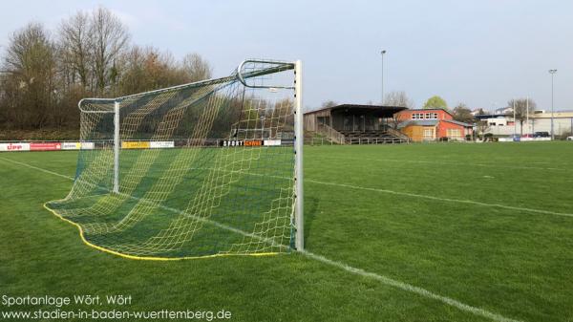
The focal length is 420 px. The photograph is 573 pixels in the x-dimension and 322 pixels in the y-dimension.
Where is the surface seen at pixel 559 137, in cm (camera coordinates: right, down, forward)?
(5025, -440, 7744)

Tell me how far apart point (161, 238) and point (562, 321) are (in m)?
4.54

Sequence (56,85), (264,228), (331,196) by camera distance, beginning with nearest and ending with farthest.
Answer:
(264,228) < (331,196) < (56,85)

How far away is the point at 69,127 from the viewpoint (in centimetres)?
4259

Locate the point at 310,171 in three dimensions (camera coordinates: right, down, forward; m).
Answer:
(0.87, 0.38, 15.09)

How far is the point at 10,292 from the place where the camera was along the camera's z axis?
146 inches

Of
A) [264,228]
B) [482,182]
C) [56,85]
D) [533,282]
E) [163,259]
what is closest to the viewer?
[533,282]

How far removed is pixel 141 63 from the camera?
4872 cm

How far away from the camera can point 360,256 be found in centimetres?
470

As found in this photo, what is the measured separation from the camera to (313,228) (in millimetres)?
6102

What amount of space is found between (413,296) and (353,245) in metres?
1.64

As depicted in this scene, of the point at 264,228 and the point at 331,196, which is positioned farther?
the point at 331,196

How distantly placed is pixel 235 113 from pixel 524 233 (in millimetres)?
4589

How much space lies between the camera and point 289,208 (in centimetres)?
763

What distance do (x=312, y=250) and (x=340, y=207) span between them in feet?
9.56

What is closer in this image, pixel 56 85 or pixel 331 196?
pixel 331 196

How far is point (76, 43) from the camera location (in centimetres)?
4559

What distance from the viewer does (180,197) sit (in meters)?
9.24

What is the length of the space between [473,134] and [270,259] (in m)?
79.6

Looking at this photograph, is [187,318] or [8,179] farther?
[8,179]

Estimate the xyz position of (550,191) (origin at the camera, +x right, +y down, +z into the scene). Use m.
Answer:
(5.96, 0.69, 9.48)

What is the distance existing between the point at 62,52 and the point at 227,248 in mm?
47894

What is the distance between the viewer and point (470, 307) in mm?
3344
